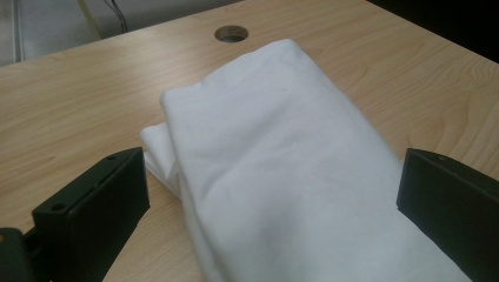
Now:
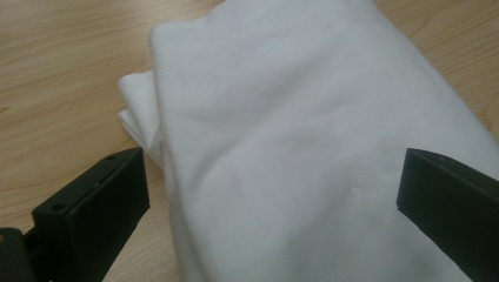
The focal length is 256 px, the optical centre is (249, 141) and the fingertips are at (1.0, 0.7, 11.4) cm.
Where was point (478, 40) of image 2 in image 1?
[403, 83]
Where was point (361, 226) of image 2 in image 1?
[310, 218]
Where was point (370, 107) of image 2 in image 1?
[313, 141]
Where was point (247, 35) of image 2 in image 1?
[231, 96]
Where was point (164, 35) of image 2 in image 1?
[172, 98]
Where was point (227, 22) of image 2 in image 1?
[216, 87]
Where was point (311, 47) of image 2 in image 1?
[273, 104]
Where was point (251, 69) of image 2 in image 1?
[234, 121]
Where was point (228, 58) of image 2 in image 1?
[219, 113]
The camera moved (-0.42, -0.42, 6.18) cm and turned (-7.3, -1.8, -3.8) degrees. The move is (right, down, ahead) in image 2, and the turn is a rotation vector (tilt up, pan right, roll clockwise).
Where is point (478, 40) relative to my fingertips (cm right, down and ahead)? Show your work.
Match in image 1: (403, 83)
Lens distortion: small
Corrected for the turn = (403, 83) rotated by (7.3, 1.8, 3.8) degrees = (425, 57)
Disparity in x = 425 - 478 = -53 px
Pixels from centre = 425 - 249 = 176 px
Depth = (focal length * move right - pixels from centre * move ahead) / disparity = (256 * (-0.42) - 176 * 6.18) / (-53) = (-107.52 - 1087.68) / (-53) = -1195.2 / (-53) = 22.6 cm
Right of the camera ~ 20.4 cm
Down from the camera ~ -9.0 cm
From the fingertips = (right, down, depth) - fingertips = (20.4, -9.0, 22.6) - (1.0, 0.7, 11.4) = (19.4, -9.7, 11.2) cm
Would the fingertips close on that exact spot? no
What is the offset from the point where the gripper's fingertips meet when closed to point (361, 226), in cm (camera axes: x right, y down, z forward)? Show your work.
Match in image 1: (310, 218)
Lens distortion: small
Corrected for the turn = (310, 218) rotated by (7.3, 1.8, 3.8) degrees = (313, 188)
Disparity in x = 313 - 361 = -48 px
Pixels from centre = 313 - 249 = 64 px
Depth = (focal length * move right - pixels from centre * move ahead) / disparity = (256 * (-0.42) - 64 * 6.18) / (-48) = (-107.52 - 395.52) / (-48) = -503.04 / (-48) = 10.5 cm
Right of the camera = (x - centre x) * depth / focal length = (361 - 249) * 10.5 / 256 = 4.6 cm
Down from the camera = (y - centre y) * depth / focal length = (226 - 141) * 10.5 / 256 = 3.5 cm
From the fingertips = (right, down, depth) - fingertips = (4.6, 3.5, 10.5) - (1.0, 0.7, 11.4) = (3.6, 2.8, -0.9) cm
Would the fingertips close on that exact spot? no
